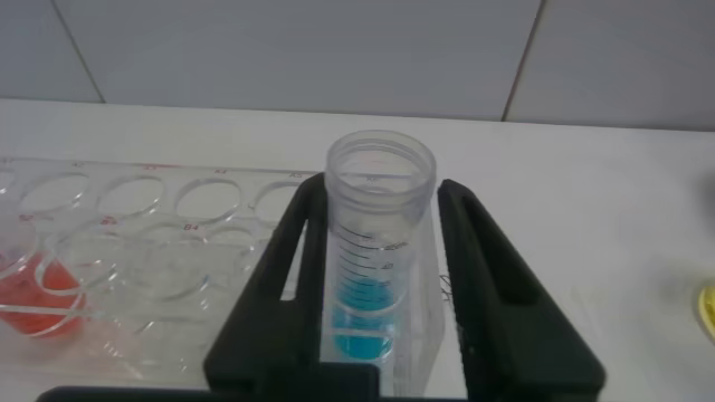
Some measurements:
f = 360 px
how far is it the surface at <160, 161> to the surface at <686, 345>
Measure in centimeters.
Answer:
The estimated distance from the surface at <686, 345> to the surface at <160, 161> is 37.7 cm.
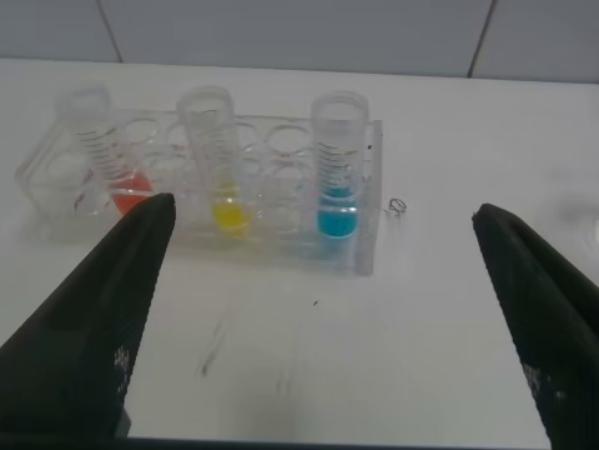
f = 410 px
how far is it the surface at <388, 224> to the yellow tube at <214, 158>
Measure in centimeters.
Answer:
The estimated distance from the yellow tube at <214, 158> to the surface at <388, 224> is 14.9 cm.
